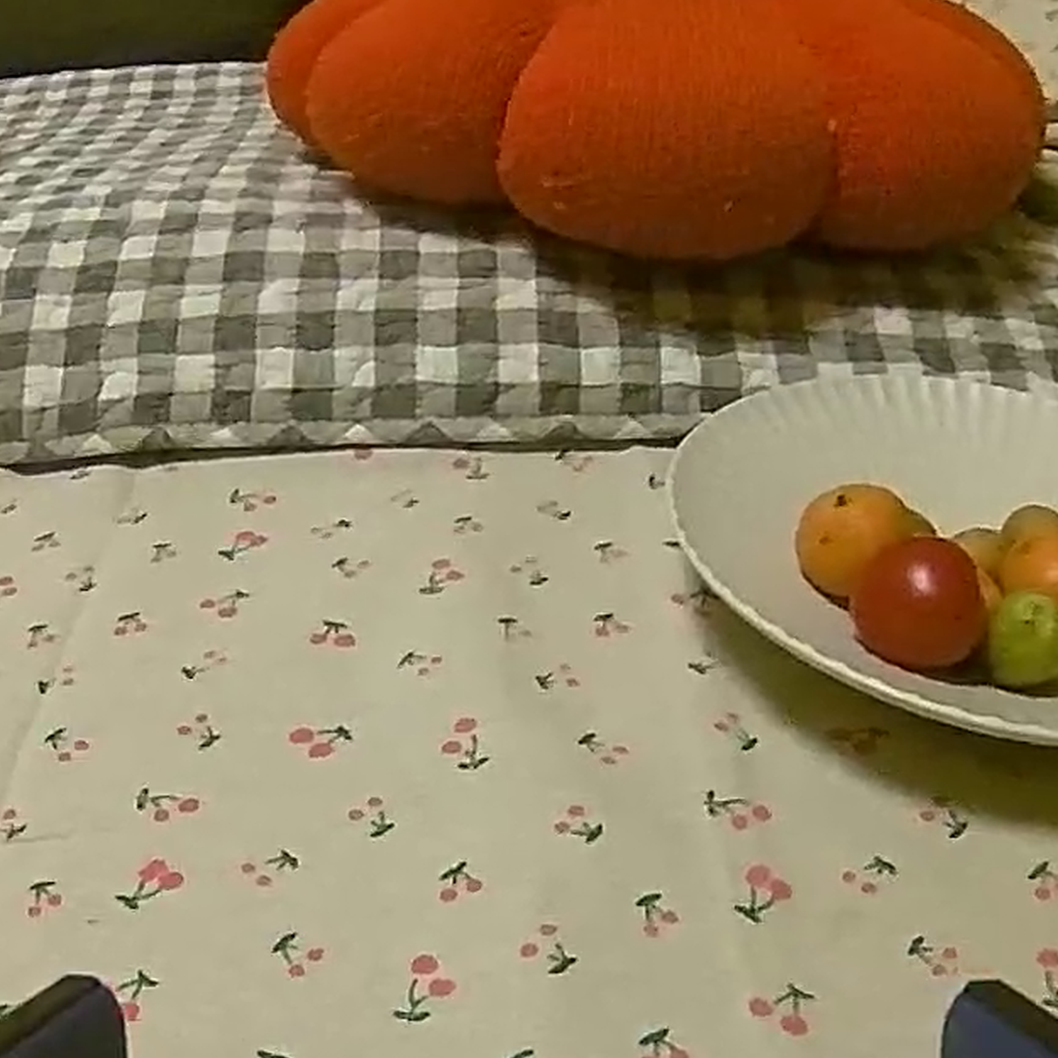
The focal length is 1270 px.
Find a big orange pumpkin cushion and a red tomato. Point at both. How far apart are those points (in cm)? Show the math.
Big orange pumpkin cushion: at (655, 102), depth ≈ 43.4 cm
Red tomato: at (920, 615), depth ≈ 33.8 cm
Gap across the image ≈ 20.8 cm
Depth gap = 43.4 - 33.8 = 9.6 cm
Distance = √(gap across the image² + depth gap²) = √(20.8² + 9.6²) = 22.9 cm
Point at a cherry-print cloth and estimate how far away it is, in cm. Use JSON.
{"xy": [534, 943], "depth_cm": 29.3}
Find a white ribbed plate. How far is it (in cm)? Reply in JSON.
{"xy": [967, 454], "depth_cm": 44.3}
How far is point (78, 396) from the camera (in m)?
0.456
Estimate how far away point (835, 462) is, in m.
0.435
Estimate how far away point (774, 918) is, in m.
0.302
